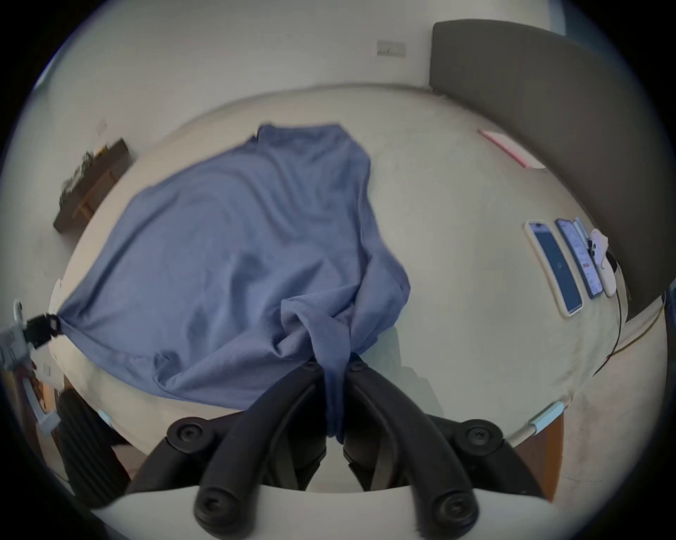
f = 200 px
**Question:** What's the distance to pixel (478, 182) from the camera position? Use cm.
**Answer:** About 27.6cm from the camera.

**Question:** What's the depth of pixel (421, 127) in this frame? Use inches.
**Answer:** Pixel (421, 127) sits about 15.8in away.

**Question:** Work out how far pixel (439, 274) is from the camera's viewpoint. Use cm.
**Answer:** Looks like 19.7cm.

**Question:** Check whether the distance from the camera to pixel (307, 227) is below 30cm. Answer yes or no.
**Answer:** yes

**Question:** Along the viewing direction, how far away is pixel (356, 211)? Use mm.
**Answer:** Roughly 241mm.

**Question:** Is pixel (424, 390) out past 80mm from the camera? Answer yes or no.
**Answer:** yes

